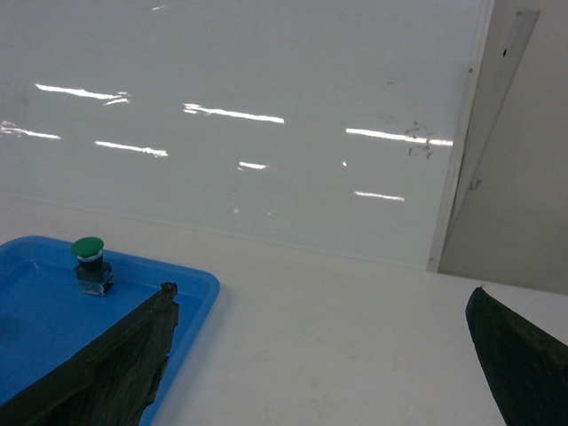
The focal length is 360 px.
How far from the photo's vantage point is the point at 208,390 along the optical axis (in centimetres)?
37.9

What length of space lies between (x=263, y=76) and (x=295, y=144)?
4.80 inches

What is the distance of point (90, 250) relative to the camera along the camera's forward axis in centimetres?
43.7

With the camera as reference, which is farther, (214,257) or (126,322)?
(214,257)

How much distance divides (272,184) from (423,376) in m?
0.369

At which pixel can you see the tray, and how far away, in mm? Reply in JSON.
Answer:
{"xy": [35, 311], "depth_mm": 443}

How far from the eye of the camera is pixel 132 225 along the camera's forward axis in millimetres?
622

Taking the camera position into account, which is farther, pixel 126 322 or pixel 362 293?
pixel 362 293

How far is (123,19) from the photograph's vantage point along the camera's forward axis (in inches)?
22.98

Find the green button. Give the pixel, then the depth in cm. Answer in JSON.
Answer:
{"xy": [86, 248], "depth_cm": 44.0}

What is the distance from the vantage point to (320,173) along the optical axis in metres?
0.604

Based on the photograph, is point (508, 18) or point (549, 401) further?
point (508, 18)

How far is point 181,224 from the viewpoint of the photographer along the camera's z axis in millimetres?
643

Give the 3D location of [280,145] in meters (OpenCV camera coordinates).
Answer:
(-0.014, -0.129, 0.601)

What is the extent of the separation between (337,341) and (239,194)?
0.997 ft

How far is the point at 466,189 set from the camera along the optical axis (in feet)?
1.898

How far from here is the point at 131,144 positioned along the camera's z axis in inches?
24.95

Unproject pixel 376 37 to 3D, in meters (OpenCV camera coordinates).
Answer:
(0.140, -0.291, 0.555)

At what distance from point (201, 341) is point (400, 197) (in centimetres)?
38.9
